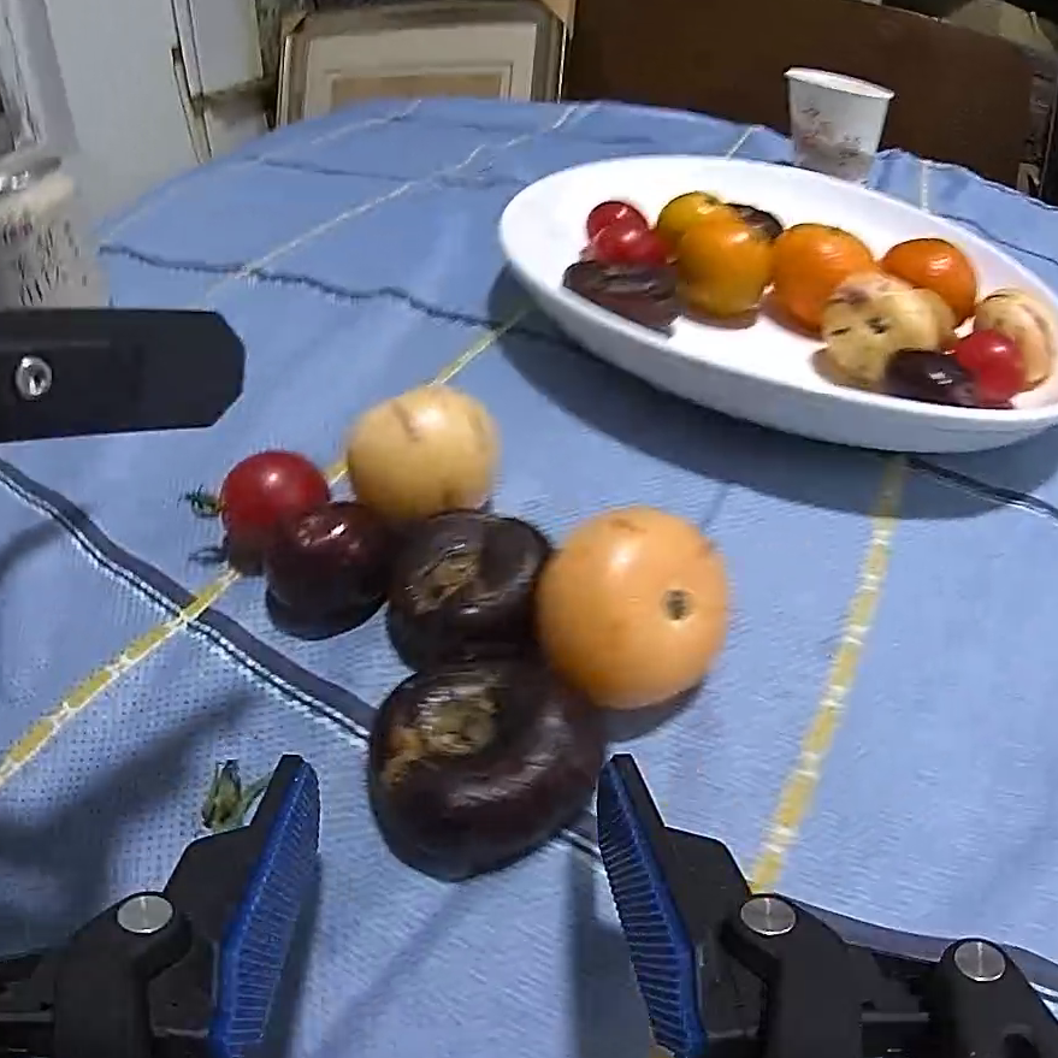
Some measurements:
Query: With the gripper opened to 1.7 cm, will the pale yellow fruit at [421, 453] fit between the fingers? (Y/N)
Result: N
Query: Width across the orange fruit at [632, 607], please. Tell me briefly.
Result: About 4.1 cm.
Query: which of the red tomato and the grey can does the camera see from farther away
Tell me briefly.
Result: The grey can is further.
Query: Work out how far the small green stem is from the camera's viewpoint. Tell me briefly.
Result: Around 15.3 cm.
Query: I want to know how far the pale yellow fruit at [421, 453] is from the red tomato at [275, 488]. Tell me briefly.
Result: Roughly 4.1 cm.
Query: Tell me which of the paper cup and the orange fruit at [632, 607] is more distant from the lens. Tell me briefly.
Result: The paper cup is the farther one.
